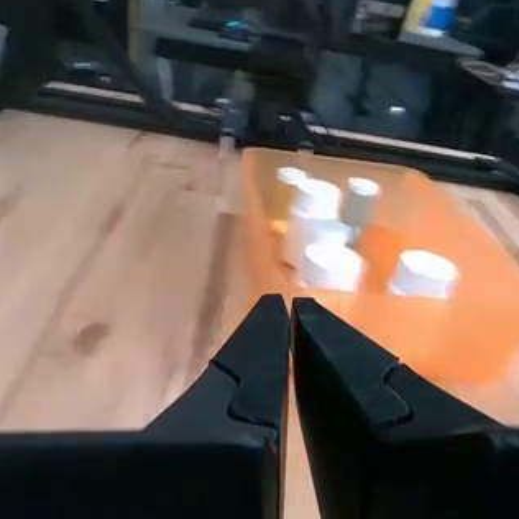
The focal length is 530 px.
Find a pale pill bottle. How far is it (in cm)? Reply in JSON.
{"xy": [426, 275], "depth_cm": 33.7}
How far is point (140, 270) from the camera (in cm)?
42.0
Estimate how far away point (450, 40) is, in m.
1.218
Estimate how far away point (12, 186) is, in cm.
51.7
